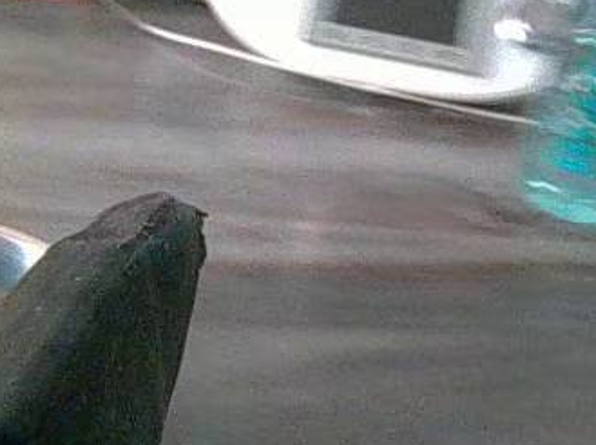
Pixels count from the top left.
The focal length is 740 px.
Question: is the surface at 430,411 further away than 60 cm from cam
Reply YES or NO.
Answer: NO.

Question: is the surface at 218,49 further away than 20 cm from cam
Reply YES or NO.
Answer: YES.

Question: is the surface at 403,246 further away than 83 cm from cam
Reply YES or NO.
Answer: NO.

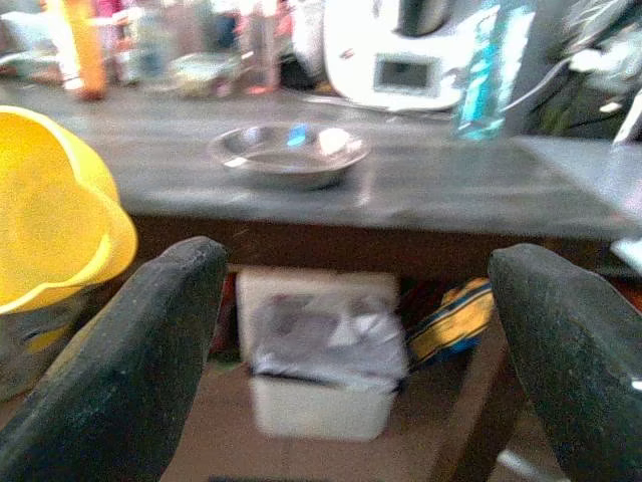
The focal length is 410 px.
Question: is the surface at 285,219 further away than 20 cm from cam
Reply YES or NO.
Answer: YES.

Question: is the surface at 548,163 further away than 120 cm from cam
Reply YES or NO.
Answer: NO.

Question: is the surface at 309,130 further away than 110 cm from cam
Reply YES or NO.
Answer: NO.

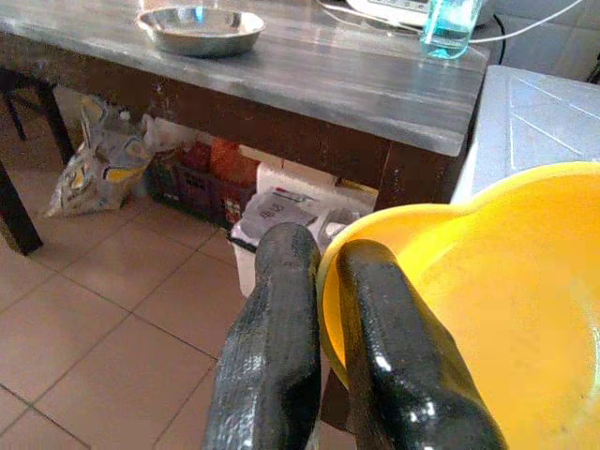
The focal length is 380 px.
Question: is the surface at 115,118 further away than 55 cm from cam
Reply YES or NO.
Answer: YES.

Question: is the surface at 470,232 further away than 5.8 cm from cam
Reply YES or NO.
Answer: YES.

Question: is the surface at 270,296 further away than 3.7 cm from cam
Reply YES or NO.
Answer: YES.

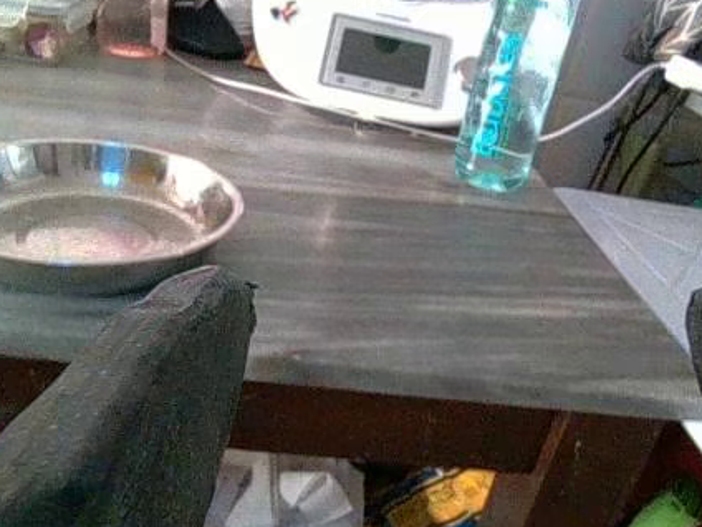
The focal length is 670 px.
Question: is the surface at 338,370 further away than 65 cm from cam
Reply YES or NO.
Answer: NO.

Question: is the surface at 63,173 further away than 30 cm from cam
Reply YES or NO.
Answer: YES.

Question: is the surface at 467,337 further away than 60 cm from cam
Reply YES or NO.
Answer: NO.

